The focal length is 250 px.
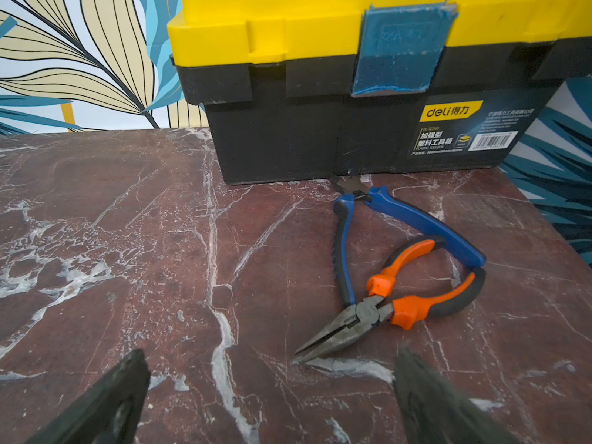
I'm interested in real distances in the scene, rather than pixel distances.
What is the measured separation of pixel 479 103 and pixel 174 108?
41.8cm

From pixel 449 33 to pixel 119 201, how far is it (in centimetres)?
35.6

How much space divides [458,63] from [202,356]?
0.29 meters

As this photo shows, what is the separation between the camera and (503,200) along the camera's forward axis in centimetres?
28.9

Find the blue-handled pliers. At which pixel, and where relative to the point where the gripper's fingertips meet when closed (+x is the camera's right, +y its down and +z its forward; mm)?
(400,214), offset (111, -56, 162)

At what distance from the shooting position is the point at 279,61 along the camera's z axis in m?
0.19

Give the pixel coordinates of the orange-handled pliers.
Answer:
[419,303]

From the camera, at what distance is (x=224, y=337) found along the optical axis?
0.19 metres

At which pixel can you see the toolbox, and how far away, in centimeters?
(343, 114), 24.4 centimeters

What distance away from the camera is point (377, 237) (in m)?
0.25

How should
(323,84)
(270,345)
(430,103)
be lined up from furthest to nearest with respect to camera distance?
(430,103), (323,84), (270,345)

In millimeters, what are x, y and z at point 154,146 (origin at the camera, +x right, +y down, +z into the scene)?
(-215, -106, 354)

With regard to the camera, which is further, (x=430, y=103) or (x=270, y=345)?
(x=430, y=103)

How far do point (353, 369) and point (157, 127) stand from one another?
0.46 metres

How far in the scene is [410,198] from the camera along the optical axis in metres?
0.29

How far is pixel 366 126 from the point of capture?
0.26m

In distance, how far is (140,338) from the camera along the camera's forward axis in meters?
0.18

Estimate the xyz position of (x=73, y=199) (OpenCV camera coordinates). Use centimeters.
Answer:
(-27.5, -2.5, 27.9)

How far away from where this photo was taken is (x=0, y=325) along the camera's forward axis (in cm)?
18.4

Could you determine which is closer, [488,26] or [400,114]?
[488,26]
